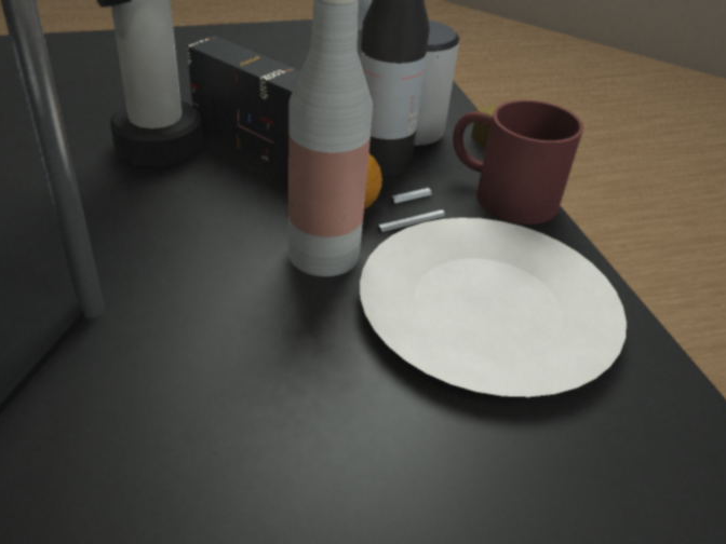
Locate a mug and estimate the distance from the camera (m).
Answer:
(523, 163), 0.610 m

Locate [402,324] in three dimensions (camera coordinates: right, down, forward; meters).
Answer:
(0.029, 0.038, 0.520)

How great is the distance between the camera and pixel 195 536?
1.286 ft

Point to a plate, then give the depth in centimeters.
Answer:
(493,307), 55.3 centimeters

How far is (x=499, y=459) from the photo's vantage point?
44.9cm

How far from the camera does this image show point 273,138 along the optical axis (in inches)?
26.52

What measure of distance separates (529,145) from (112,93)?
18.66 inches

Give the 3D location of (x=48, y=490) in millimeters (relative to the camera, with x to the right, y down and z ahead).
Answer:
(-185, 128, 406)

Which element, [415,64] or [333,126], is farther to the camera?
[415,64]

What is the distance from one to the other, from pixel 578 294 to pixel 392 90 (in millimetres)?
242

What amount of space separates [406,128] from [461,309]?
20.7 cm

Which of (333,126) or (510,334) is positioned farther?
(510,334)

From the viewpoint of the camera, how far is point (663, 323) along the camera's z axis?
1.872 metres

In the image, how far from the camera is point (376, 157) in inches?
26.90

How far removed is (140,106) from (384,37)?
0.234 metres

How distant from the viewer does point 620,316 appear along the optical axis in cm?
53.9

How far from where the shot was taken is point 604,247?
2.106 m

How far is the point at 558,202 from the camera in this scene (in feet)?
2.128

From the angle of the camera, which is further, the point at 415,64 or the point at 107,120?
the point at 107,120
